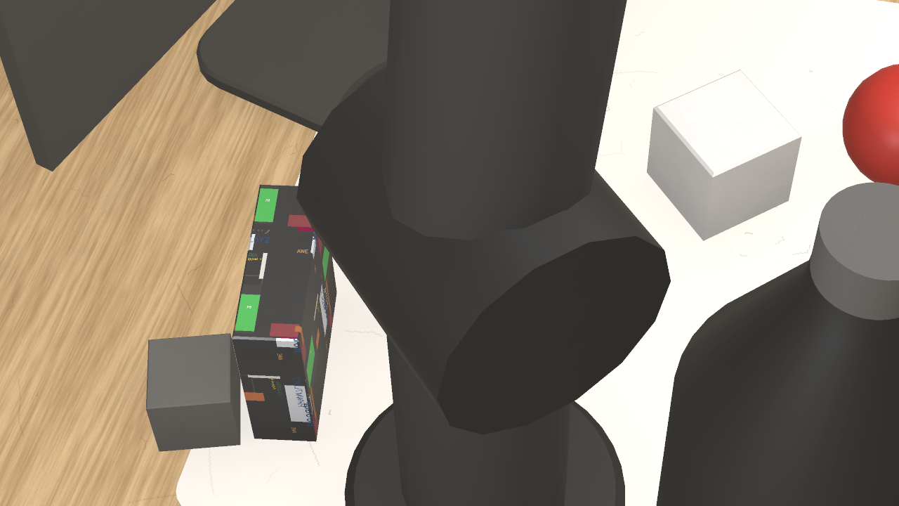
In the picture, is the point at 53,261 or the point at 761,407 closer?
the point at 761,407

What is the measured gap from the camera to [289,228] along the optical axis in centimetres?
70.9

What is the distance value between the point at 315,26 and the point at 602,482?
12.46 inches

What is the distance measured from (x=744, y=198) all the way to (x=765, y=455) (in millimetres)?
362

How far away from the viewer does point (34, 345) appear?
77.3 cm

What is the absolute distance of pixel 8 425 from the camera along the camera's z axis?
2.450ft

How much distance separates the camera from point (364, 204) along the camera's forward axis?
1.742 ft

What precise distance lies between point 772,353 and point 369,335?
1.174 ft

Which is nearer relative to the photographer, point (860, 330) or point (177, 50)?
point (860, 330)

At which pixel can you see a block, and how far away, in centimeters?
(722, 154), 76.5 centimeters

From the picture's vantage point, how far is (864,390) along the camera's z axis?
0.420 meters

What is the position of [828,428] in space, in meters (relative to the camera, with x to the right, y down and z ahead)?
(0.095, 0.044, 0.426)

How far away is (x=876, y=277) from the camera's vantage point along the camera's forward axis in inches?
15.58

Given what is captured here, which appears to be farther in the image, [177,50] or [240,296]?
[177,50]

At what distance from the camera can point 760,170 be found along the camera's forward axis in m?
0.775

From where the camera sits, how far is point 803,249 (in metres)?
0.793

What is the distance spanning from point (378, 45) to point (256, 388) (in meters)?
0.235

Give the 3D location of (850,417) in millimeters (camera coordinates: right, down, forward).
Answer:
(100, 41, 424)
